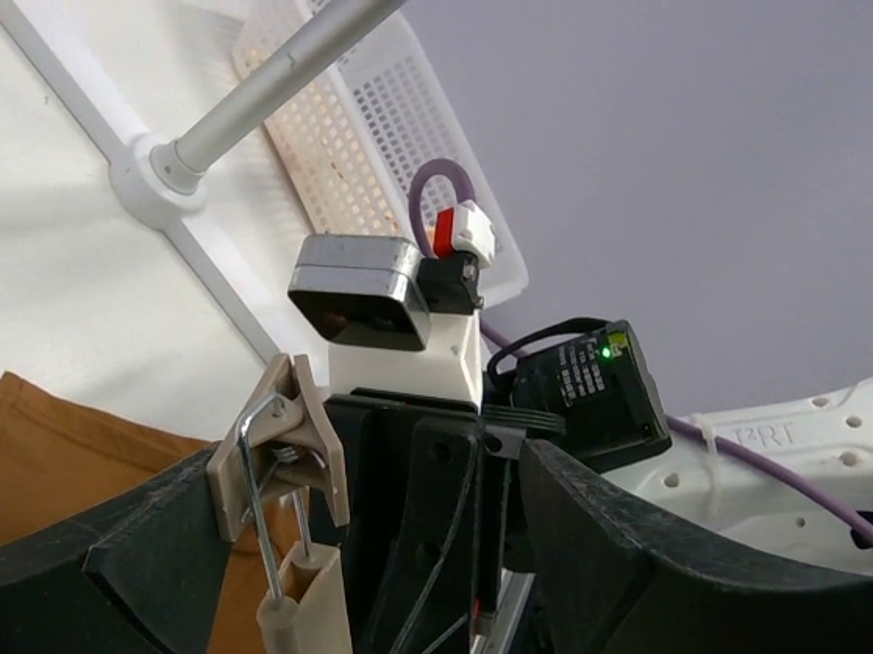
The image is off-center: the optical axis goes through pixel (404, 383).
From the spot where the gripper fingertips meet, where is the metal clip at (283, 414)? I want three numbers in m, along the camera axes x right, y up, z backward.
[-0.022, 0.009, 0.008]
